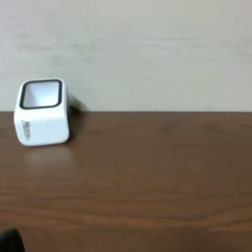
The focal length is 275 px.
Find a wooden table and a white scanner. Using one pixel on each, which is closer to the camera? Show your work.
Wooden table: pixel (210, 178), depth ≈ 39.7 cm
White scanner: pixel (43, 114), depth ≈ 45.1 cm
Comparison: 39.7 < 45.1
Closer to the camera: wooden table
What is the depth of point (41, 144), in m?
0.475
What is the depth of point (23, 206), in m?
0.352
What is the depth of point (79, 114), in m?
0.600
